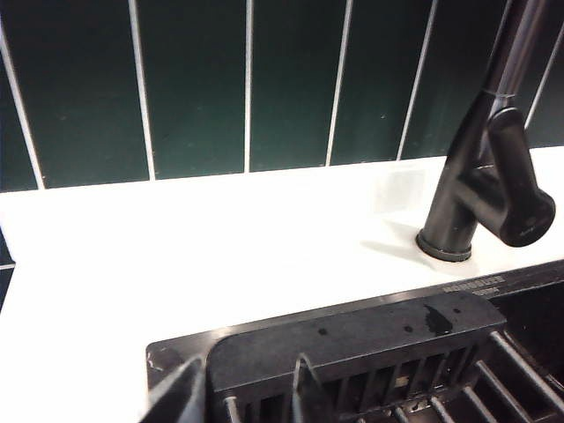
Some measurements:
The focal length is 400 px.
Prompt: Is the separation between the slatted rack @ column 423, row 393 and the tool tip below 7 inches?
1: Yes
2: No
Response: 2

